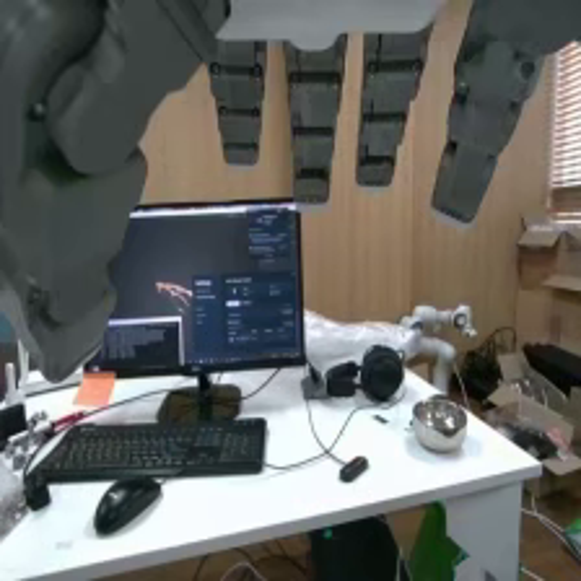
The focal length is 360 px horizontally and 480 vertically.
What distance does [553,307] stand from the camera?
293.9 centimetres

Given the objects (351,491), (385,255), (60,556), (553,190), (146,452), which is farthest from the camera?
(553,190)

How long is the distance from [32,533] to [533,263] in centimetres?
359.0

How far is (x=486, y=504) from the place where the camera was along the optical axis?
0.68m

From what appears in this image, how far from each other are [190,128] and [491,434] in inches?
93.29

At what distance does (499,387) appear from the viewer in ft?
8.04

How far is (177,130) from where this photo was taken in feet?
8.22

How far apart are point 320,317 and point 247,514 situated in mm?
512

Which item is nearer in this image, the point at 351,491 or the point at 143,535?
the point at 143,535

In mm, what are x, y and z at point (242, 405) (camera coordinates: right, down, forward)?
(-136, 232, 935)

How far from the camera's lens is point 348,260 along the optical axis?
2.54 meters

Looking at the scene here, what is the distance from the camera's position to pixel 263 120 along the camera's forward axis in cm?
259.7

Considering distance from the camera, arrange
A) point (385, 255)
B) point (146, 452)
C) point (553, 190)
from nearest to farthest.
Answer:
point (146, 452) → point (385, 255) → point (553, 190)

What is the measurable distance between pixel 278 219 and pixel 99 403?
1.787ft

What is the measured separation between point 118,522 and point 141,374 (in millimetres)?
363

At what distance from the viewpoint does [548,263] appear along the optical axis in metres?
2.97

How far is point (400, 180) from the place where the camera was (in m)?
2.56

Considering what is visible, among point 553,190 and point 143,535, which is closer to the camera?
point 143,535

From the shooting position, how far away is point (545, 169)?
305.1cm

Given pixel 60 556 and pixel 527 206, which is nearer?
pixel 60 556

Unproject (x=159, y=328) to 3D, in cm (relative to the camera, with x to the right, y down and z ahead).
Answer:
(-33.8, 7.4, 88.9)

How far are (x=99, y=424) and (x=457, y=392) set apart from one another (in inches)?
110.27

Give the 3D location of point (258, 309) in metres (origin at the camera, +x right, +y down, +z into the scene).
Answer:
(-0.093, 0.041, 0.911)
